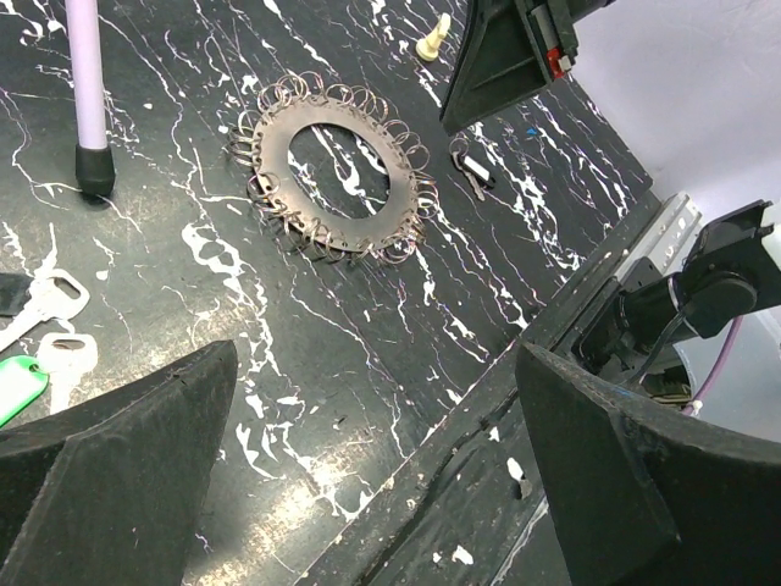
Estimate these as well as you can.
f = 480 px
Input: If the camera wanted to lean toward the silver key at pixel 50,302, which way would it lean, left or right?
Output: Left
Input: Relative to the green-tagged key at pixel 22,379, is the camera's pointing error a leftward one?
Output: No
